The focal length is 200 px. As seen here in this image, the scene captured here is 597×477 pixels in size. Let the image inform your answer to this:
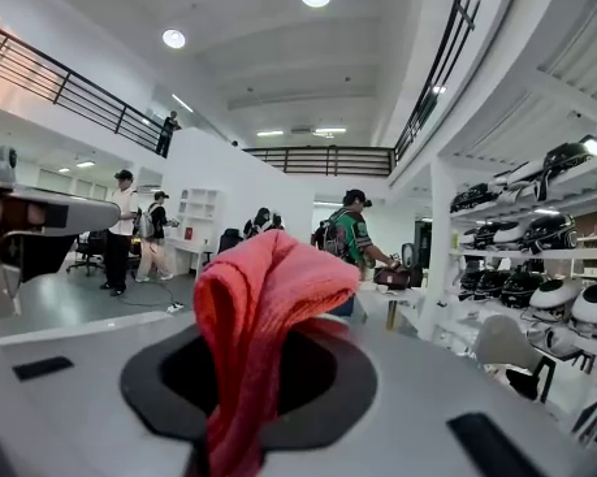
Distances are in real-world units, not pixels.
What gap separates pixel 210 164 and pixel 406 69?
5.110 meters

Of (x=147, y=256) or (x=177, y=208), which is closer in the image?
(x=147, y=256)

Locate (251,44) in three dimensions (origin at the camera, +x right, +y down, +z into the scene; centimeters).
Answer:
(-97.9, -510.2, 361.1)

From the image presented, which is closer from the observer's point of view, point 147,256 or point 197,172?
point 147,256

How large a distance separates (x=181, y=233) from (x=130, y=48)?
4857 mm

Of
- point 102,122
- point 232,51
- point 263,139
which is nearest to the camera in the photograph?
point 102,122

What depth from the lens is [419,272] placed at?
323.7 cm

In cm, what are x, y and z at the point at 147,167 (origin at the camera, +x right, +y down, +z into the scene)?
(-371.3, -172.5, 374.0)

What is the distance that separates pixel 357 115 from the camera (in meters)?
6.619

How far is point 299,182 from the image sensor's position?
3800mm

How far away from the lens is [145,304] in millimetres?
2032

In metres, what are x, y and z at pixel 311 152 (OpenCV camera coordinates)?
(0.443, -2.471, 5.424)

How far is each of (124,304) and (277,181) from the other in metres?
3.339

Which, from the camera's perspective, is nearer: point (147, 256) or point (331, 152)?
point (147, 256)

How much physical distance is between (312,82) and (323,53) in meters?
1.138

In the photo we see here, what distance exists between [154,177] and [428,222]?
353.95 inches

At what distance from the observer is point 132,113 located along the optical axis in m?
3.092

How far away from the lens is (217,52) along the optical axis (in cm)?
369.7

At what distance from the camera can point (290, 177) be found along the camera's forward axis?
381.3cm

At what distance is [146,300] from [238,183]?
110.25 inches

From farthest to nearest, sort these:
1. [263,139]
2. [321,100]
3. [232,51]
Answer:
[263,139] > [321,100] > [232,51]

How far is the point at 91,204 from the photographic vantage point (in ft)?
0.318

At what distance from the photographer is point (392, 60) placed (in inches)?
145.71
